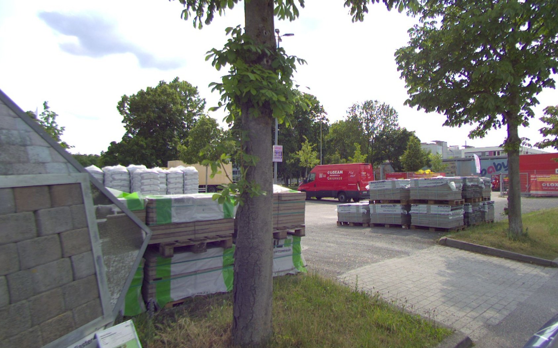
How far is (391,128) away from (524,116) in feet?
205

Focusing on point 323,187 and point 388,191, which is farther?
point 323,187

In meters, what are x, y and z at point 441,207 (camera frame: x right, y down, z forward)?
(4.19, 0.84, 8.42)

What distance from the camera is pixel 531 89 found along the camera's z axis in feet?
22.7

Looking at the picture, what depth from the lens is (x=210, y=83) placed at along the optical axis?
246cm

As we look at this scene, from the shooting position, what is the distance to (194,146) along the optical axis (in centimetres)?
2111

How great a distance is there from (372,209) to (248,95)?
8203 millimetres

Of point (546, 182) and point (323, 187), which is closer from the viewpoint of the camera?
point (323, 187)

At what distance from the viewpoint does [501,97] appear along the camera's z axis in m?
7.93

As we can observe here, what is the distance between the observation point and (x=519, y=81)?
6725 mm

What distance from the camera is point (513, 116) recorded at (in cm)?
737

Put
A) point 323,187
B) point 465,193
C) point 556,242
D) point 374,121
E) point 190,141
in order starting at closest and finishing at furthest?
point 556,242 → point 465,193 → point 190,141 → point 323,187 → point 374,121

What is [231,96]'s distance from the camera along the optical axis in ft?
8.06

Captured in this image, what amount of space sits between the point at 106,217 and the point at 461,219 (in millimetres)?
8575

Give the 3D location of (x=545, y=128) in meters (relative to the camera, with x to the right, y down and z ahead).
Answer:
(11.98, -1.99, 14.64)

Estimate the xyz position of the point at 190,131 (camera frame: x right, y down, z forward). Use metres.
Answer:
(-5.66, -2.59, 20.95)

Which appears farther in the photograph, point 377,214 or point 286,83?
point 377,214

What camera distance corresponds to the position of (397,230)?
8.93 metres

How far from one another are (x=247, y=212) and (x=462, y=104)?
5679 millimetres

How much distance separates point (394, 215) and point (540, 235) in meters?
3.31

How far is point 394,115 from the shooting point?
7165 centimetres

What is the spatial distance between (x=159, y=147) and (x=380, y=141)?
41.4 metres

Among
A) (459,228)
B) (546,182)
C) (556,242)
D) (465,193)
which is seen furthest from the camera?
(546,182)
